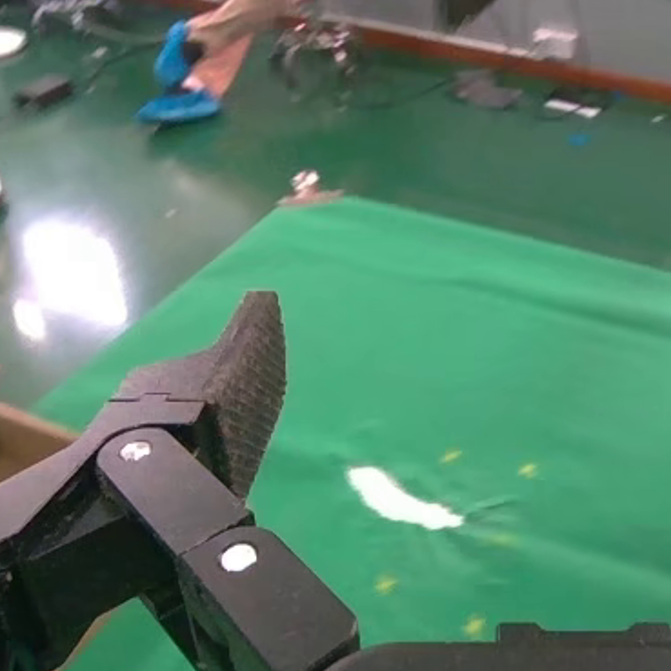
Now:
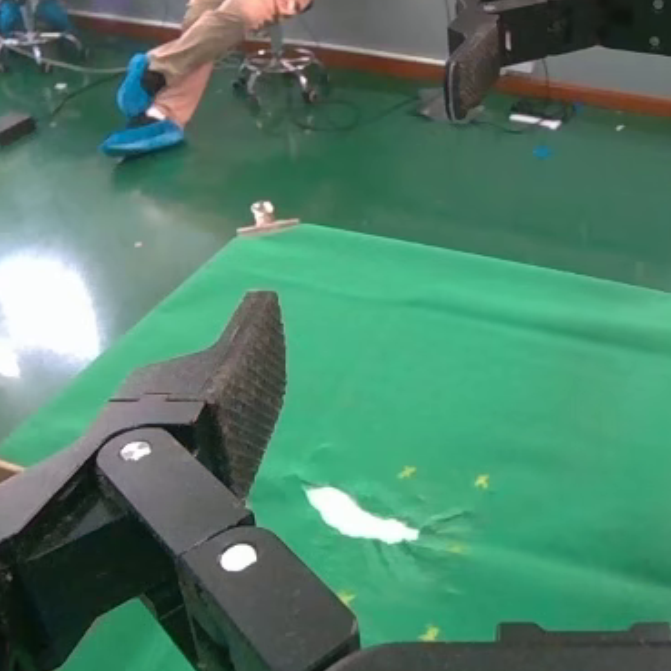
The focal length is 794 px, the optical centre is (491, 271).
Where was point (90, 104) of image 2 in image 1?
[127, 71]
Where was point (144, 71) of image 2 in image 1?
[183, 41]
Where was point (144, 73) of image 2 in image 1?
[183, 43]
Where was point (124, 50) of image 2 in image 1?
[164, 18]
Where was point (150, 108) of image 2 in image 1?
[187, 77]
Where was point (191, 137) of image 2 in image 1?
[227, 108]
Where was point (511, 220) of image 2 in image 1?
[545, 207]
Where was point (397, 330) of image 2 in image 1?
[440, 309]
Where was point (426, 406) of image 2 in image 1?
[469, 389]
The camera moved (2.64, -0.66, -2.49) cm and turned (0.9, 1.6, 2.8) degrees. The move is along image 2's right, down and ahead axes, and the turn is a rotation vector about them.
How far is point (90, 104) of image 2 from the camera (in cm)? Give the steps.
Same point in image 1: (127, 71)
Lens distortion: small
Without the rotation = (127, 71) rotated by (-0.9, -1.6, -2.8) degrees = (92, 100)
Shift in y = 100 - 104 = -4 px, too small to triangulate
Depth by eye ~ 314.8 cm
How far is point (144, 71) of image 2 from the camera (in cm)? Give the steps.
Same point in image 1: (183, 41)
Lens distortion: small
Without the rotation = (183, 41) rotated by (-0.9, -1.6, -2.8) degrees = (148, 68)
Shift in x = 148 - 144 = 4 px, too small to triangulate
Depth by eye ~ 290.1 cm
